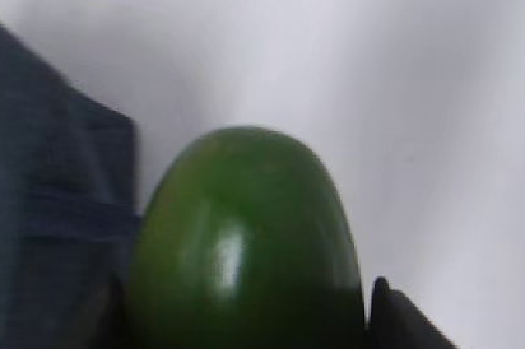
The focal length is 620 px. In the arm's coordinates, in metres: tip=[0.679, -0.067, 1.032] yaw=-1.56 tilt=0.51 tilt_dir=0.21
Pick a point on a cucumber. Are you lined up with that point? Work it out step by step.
Cucumber: pixel (249, 339)
Going straight down, the gripper lands at: (247, 331)
Gap right in the image: about 0.002 m
Gap up in the image: about 0.001 m
Image right, in the arm's axes = (cos(yaw), sin(yaw)) = (cos(-1.56), sin(-1.56)) = (0.011, -1.000)
Image up, in the arm's axes = (-sin(yaw), cos(yaw)) = (1.000, 0.011)
Move = gap right * image right + gap up * image up = 0.002 * (0.011, -1.000) + 0.001 * (1.000, 0.011) = (0.001, -0.002) m
New position = tip + move = (0.679, -0.067) + (0.001, -0.002) = (0.680, -0.069) m
Distance to move = sqrt(0.001^2 + (-0.002)^2) = 0.002 m
Lined up (within 0.02 m)? 0.002 < 0.02, so yes
